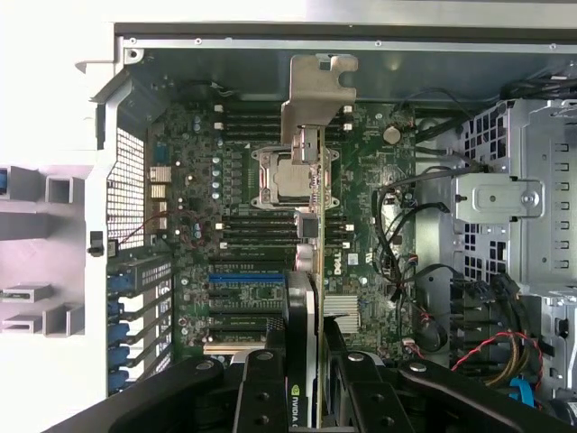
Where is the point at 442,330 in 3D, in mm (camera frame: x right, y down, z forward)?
(178, 127, 407)

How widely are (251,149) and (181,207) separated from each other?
0.345 feet

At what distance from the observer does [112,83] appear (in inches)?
10.75

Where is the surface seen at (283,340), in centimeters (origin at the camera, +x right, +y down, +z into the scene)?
(-0.1, 4.2, 12.6)

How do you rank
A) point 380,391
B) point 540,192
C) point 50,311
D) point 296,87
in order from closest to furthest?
1. point 380,391
2. point 296,87
3. point 540,192
4. point 50,311

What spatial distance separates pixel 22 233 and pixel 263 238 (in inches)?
10.51

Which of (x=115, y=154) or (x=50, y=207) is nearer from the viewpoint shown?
(x=115, y=154)

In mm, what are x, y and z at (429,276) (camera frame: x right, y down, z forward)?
(173, 68, 432)

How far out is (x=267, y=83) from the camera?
370mm

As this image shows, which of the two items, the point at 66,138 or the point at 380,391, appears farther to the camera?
the point at 66,138

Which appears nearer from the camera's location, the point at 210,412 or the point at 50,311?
the point at 210,412

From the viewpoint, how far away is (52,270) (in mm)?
429

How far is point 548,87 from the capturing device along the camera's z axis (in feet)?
1.09

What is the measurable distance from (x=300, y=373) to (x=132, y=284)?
21.9 cm

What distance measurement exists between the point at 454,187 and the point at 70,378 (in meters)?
0.49

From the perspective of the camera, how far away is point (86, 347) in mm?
265

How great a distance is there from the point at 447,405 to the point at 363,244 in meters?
0.33

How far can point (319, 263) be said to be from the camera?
0.473ft

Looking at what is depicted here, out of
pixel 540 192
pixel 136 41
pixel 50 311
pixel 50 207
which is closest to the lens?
pixel 136 41

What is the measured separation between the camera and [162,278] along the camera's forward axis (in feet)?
1.25

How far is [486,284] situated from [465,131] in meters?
0.19

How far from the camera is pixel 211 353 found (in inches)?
15.93

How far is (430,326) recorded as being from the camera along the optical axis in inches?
16.32
